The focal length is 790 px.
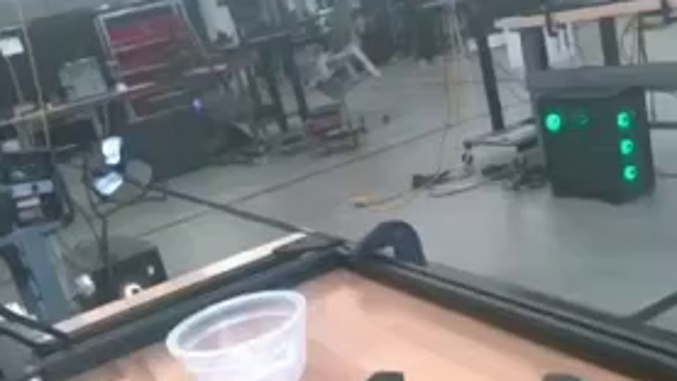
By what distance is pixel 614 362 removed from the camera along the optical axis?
0.491m

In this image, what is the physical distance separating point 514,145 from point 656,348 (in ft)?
12.844

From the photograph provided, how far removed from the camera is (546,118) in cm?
362.0

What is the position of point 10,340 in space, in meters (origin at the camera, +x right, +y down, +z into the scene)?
(-0.306, 0.143, 0.757)

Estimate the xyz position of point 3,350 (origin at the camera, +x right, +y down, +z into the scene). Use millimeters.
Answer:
(-312, 151, 752)

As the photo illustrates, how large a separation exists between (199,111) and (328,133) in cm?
78.6

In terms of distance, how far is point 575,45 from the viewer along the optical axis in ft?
12.885

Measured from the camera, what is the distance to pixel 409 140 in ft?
15.889

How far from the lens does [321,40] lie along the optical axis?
4.950 metres

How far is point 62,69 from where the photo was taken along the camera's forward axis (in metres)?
4.629

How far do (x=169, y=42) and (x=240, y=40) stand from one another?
0.408m

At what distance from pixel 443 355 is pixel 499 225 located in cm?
305.2

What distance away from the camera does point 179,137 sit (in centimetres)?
484.5

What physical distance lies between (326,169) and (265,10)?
103.6 centimetres

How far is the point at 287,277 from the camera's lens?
0.834 metres

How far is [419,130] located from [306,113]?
2.303 ft

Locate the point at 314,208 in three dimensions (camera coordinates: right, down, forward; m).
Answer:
(-0.111, 0.097, 3.932)

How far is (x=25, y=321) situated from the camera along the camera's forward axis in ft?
2.453
